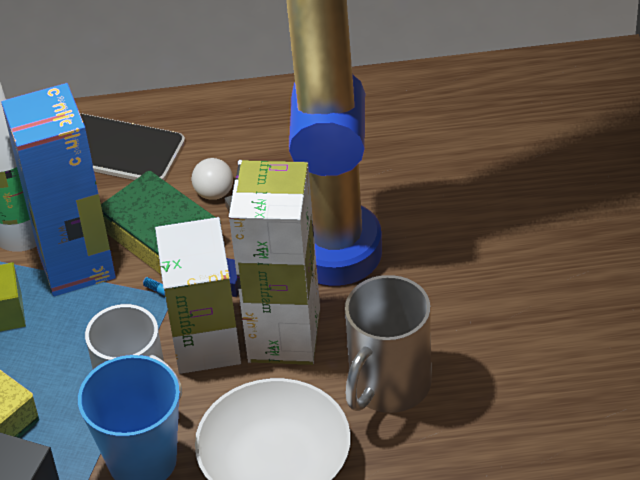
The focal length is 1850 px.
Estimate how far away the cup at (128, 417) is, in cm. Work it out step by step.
True size ≈ 8.2 cm
Edge pixels: (83, 417), (177, 417)
Apparent size = 177 - 83 = 94 px
Distance = focal length · true size / apparent size = 1850 · 8.2 / 94 = 161.4 cm
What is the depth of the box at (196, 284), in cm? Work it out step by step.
True size ≈ 14.5 cm
Edge pixels: (187, 222), (209, 368)
Apparent size = √((209 - 187)² + (368 - 222)²) = 148 px
Distance = focal length · true size / apparent size = 1850 · 14.5 / 148 = 181.2 cm
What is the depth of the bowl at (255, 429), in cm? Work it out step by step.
True size ≈ 13.6 cm
Edge pixels: (198, 429), (348, 429)
Apparent size = 348 - 198 = 150 px
Distance = focal length · true size / apparent size = 1850 · 13.6 / 150 = 167.7 cm
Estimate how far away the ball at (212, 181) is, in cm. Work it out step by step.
True size ≈ 4.2 cm
Edge pixels: (212, 158), (212, 199)
Apparent size = 199 - 158 = 41 px
Distance = focal length · true size / apparent size = 1850 · 4.2 / 41 = 189.5 cm
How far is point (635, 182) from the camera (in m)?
1.904
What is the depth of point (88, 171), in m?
1.737
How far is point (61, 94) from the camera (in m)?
1.728
